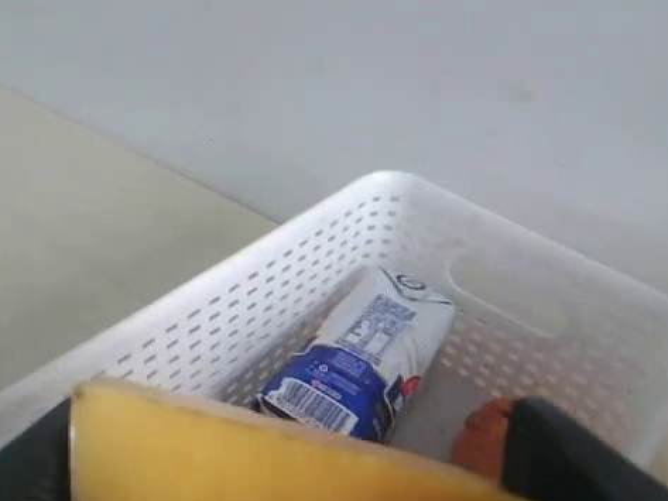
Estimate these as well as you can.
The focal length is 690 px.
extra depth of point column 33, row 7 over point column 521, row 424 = 33.9 cm
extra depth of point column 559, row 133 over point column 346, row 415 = 5.6 cm
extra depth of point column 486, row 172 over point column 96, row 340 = 12.3 cm
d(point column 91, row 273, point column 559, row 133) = 24.1 cm
